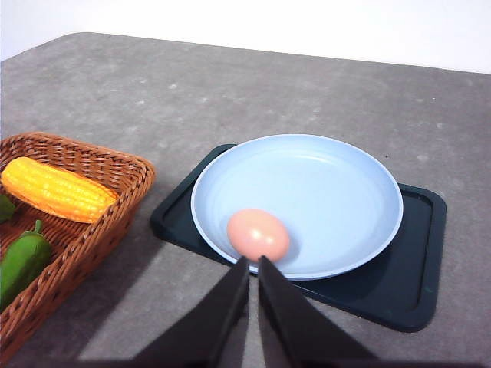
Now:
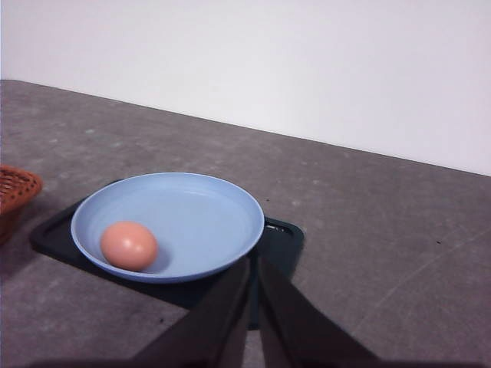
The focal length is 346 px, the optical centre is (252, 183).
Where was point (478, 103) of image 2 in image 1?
out of view
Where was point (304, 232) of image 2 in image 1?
[444, 199]
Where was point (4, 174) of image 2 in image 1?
[113, 160]
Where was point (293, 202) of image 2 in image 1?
[419, 157]
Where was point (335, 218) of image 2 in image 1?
[476, 174]
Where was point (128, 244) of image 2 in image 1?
[258, 236]
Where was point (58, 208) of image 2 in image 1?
[167, 184]
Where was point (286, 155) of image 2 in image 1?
[394, 91]
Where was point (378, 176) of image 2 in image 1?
out of view
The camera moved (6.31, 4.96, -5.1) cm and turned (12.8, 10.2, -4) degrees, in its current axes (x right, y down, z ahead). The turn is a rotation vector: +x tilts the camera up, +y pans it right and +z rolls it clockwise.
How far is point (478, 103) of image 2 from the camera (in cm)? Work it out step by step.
Same point in image 1: out of view, so can't triangulate
Estimated depth ≈ 62.8 cm
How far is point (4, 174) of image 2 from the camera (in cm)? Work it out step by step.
Same point in image 1: (113, 160)
Lens distortion: small
Corrected for the turn = (113, 160) rotated by (-12.8, -10.2, 4) degrees = (33, 226)
Disparity in y = 226 - 174 = 52 px
Pixels from centre = 226 - 183 = 43 px
Depth = (focal length * move down - pixels from centre * move ahead) / disparity = (346 * 4.96 - 43 * (-5.1)) / 52 = (1716.16 - (-219.3)) / 52 = 1935.46 / 52 = 37.2 cm
